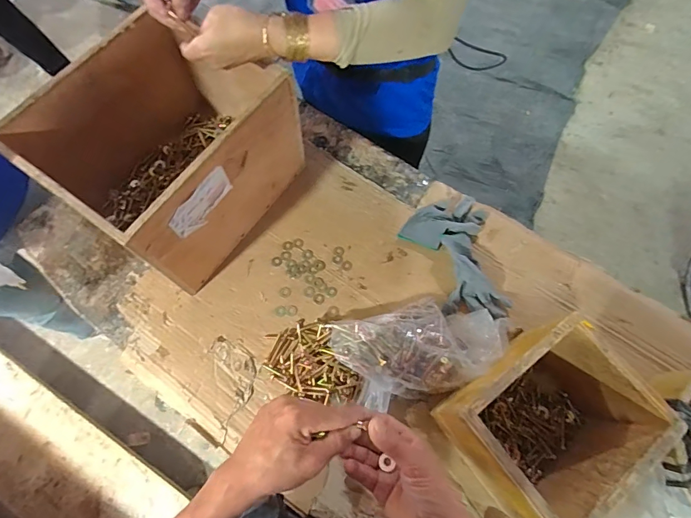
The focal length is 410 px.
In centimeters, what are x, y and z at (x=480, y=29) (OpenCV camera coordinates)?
(62.3, -105.5, 186.3)

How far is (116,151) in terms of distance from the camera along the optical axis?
0.722 meters

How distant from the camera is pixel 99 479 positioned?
3.755 ft

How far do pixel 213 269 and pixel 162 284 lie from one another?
3.60 inches

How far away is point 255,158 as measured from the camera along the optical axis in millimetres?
606

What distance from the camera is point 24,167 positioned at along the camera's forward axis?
510 mm

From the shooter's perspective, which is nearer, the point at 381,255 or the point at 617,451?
the point at 617,451

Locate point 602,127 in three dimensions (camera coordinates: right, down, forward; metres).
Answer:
(1.024, -0.525, 1.616)

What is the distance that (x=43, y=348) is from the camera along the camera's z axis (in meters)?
1.422

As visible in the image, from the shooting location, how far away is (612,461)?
491 mm

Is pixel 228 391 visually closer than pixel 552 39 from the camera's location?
Yes

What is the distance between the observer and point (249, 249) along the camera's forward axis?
0.721m

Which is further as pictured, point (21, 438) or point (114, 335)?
point (21, 438)

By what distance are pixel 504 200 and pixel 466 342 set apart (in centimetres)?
109.3

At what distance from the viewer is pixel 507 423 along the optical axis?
59.5 cm

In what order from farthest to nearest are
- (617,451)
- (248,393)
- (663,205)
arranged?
(663,205) > (248,393) > (617,451)

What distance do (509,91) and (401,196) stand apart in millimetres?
1269

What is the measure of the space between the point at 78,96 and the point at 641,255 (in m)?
1.777

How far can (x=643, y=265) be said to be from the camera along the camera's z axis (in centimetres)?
151.0

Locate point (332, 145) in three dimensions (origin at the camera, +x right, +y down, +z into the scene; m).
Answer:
(-0.026, -0.223, 0.799)

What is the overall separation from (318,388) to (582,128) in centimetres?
159.3

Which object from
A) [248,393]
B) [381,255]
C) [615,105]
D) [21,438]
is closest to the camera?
[248,393]

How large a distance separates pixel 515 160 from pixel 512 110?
0.270 meters
